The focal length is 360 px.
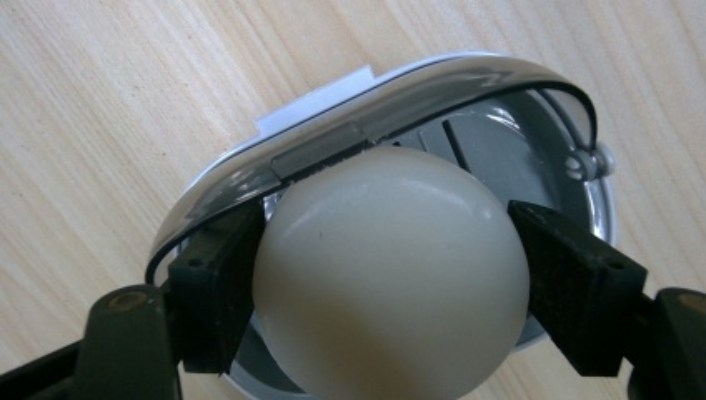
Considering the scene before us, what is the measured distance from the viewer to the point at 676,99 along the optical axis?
13.6 cm

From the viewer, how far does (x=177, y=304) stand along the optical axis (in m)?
0.07

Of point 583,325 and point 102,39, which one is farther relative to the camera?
point 102,39

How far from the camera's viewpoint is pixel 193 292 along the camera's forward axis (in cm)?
6.6

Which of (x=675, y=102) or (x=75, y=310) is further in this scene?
(x=75, y=310)

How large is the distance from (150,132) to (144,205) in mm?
32

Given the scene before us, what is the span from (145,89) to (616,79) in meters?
0.18

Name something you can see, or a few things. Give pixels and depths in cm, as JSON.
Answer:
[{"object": "pale cream egg", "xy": [392, 267], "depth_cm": 7.5}]

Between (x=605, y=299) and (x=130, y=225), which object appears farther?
(x=130, y=225)

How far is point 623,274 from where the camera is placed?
0.214ft

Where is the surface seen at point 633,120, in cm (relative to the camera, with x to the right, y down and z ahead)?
(10.9, -3.0, 13.9)

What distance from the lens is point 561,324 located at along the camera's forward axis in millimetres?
75

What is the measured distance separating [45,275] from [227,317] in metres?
0.15

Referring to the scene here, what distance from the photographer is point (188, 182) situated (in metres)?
0.15

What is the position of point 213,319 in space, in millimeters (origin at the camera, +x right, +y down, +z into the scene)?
(-26, 22, 67)

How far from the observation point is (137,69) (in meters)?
0.14

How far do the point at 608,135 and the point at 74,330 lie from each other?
0.813ft

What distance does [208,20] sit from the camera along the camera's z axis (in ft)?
0.45
